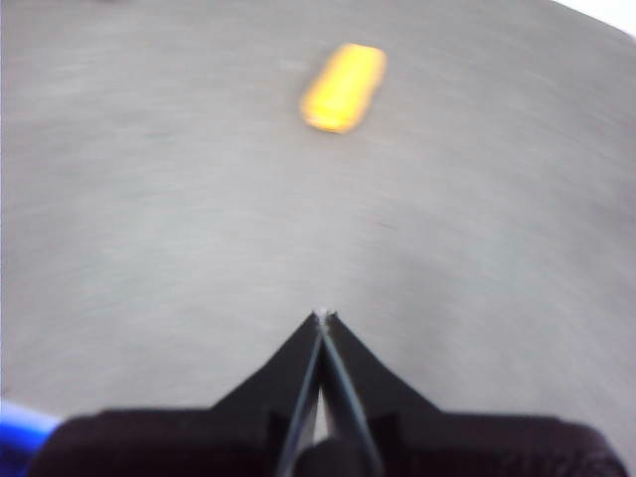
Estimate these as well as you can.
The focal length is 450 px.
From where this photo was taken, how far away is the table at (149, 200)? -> 406 millimetres.
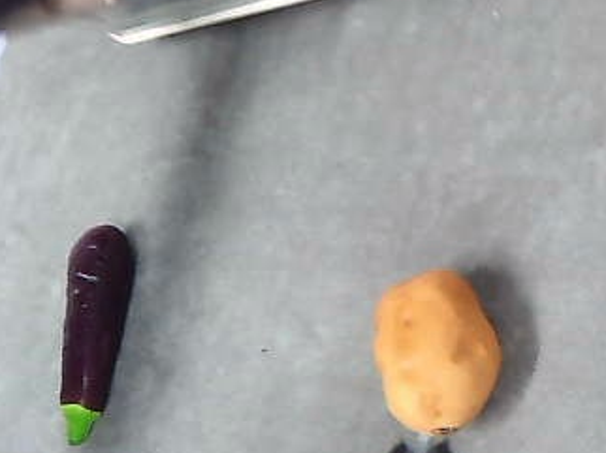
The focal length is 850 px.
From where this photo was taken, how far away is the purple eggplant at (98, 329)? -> 665 millimetres.
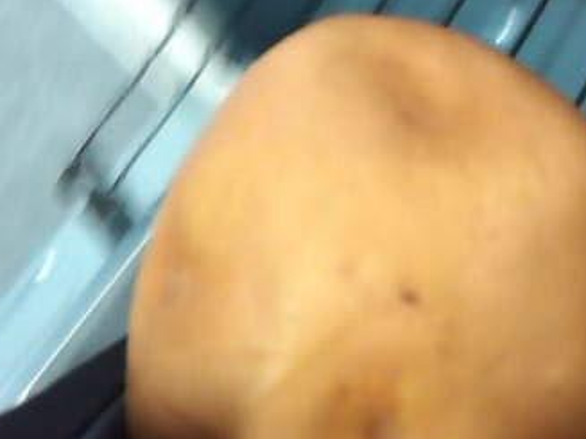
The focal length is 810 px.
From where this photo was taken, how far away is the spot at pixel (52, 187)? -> 373 millimetres.
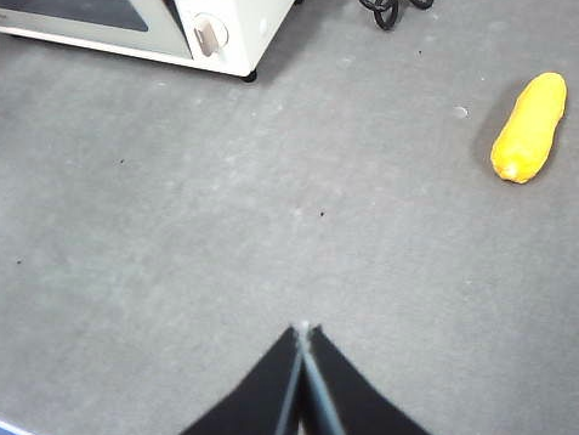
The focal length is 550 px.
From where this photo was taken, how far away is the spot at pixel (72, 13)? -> 603 millimetres.
